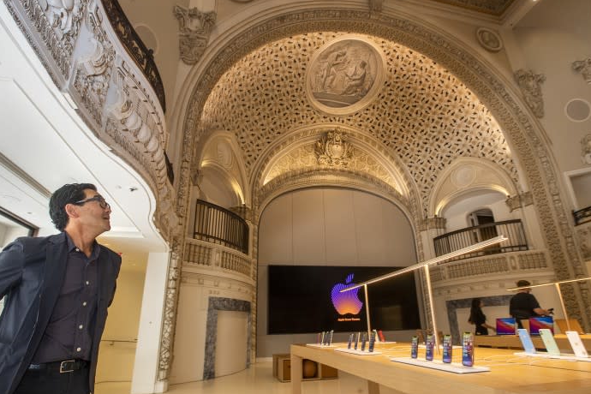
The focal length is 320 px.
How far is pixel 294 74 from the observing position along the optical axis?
10.2 metres

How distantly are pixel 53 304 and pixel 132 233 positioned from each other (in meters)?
3.88

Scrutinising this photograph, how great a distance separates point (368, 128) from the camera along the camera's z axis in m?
12.0

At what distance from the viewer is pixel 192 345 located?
252 inches

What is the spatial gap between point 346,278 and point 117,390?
7470 mm

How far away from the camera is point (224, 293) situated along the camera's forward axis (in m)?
7.37

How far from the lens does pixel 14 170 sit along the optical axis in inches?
129

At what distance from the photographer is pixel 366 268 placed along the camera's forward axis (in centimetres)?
1158

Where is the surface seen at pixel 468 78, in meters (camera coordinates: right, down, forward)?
(5.29, -3.61, 9.78)

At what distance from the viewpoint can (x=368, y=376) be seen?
217 centimetres

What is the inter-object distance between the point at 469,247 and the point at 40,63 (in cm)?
288

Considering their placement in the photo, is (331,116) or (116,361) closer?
(116,361)

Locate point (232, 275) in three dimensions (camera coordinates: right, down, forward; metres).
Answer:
(-1.49, 1.88, 7.69)

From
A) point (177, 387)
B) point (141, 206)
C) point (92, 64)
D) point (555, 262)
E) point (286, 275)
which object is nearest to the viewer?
point (92, 64)

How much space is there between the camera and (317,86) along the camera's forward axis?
1079 cm

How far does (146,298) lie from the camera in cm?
550

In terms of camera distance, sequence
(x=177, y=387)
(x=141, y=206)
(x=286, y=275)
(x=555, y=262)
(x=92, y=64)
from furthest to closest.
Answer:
1. (x=286, y=275)
2. (x=555, y=262)
3. (x=177, y=387)
4. (x=141, y=206)
5. (x=92, y=64)

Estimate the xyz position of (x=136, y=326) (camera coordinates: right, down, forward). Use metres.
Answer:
(-3.29, 2.70, 6.71)

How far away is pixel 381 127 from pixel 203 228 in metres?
7.61

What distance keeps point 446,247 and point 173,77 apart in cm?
978

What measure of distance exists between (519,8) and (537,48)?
4.56 ft

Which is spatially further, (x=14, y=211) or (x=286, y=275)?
(x=286, y=275)
